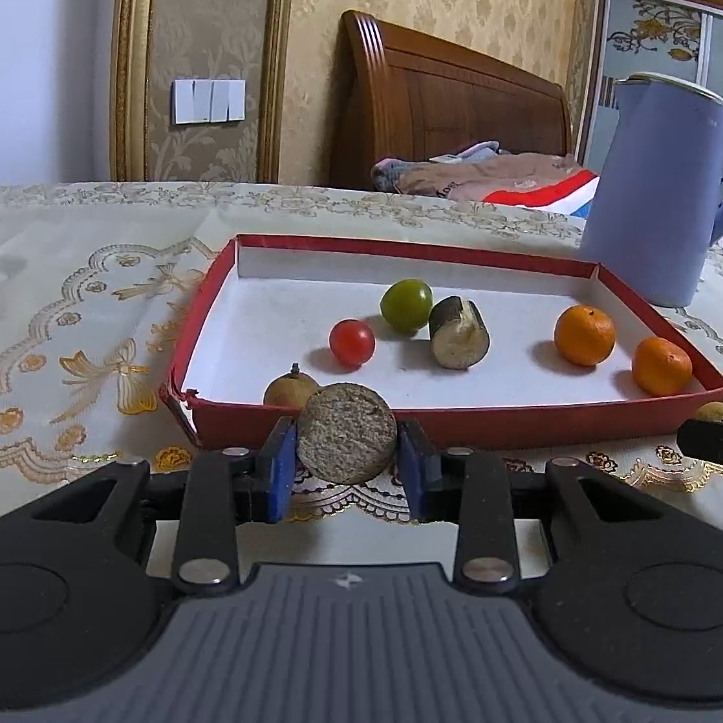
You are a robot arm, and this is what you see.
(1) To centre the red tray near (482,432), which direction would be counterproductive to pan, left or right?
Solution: left
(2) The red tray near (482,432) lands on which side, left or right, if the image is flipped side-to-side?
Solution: left
